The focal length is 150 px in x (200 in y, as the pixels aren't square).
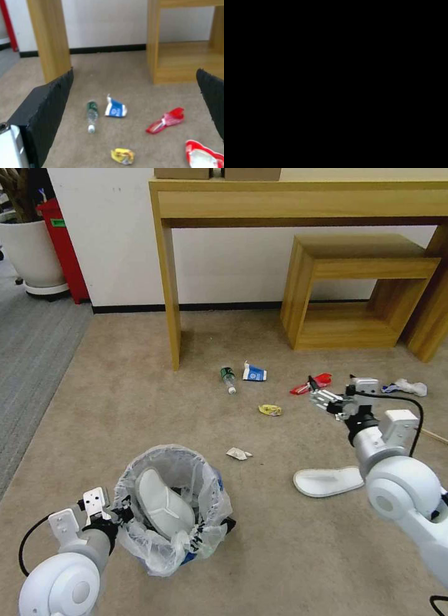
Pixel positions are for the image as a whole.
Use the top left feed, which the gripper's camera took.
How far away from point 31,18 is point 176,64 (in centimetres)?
91.7

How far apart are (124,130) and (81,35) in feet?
3.033

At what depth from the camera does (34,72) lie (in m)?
1.305

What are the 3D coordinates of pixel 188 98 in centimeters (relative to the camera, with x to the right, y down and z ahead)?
(47.5, 6.9, 89.5)

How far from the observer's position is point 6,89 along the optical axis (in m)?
1.163

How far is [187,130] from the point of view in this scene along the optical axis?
73.2cm

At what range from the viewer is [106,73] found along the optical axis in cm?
118.8

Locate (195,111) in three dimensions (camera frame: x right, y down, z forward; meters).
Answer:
(0.477, 0.118, 0.815)

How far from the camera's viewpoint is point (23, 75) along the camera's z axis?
1.278 m

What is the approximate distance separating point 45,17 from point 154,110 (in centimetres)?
73.3

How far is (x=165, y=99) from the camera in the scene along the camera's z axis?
90.6 cm

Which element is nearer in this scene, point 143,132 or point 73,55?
point 143,132

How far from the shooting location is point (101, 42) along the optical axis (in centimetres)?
145.1

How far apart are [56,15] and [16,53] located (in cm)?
91.5

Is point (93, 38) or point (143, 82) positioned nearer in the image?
point (143, 82)

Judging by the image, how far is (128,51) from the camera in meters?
1.449

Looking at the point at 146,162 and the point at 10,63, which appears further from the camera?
the point at 10,63
